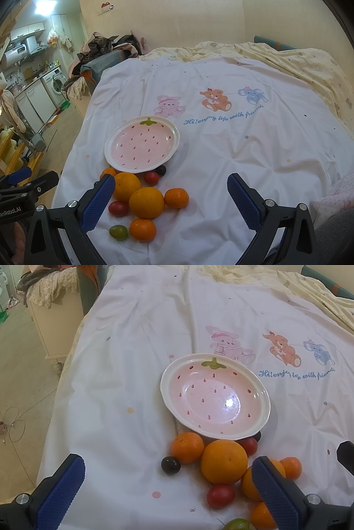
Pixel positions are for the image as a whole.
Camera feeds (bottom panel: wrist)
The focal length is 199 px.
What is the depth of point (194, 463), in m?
0.260
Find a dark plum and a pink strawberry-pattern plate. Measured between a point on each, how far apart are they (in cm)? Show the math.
Dark plum: pixel (170, 465), depth ≈ 24.0 cm
Pink strawberry-pattern plate: pixel (261, 416), depth ≈ 31.1 cm
Offset in the image plane ≈ 16.6 cm
Depth offset = 31.1 - 24.0 = 7.1 cm
Straight-line distance = √(offset in the image plane² + depth offset²) = √(16.6² + 7.1²) = 18.1 cm
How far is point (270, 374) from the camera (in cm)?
39.3
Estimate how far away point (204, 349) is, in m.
0.429
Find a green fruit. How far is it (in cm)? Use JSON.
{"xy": [235, 529], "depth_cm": 17.7}
